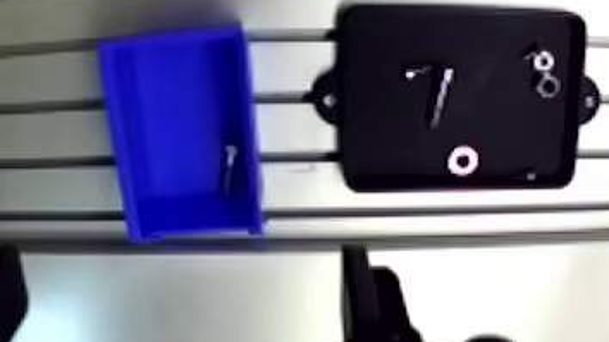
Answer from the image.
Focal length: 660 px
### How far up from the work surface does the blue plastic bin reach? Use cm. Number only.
6.8

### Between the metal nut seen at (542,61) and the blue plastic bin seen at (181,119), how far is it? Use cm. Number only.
30.0

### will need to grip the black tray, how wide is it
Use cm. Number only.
15.0

